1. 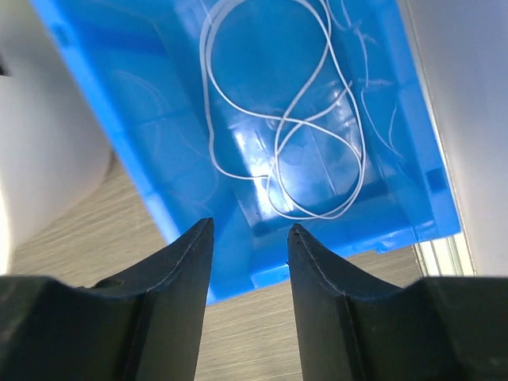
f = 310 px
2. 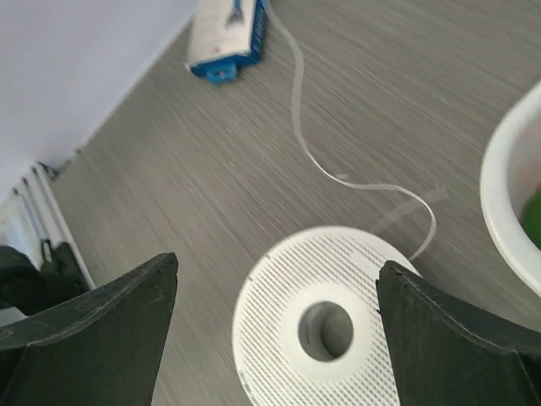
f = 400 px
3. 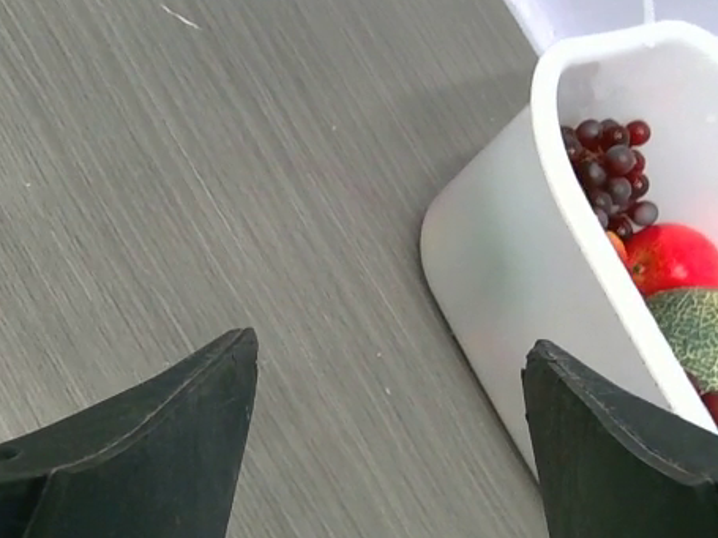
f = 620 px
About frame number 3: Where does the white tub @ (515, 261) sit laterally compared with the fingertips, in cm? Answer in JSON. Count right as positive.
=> {"right_cm": 6.1}
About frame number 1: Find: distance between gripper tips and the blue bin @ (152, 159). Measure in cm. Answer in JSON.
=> {"result_cm": 7.4}
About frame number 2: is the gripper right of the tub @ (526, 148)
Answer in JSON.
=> {"result": false}
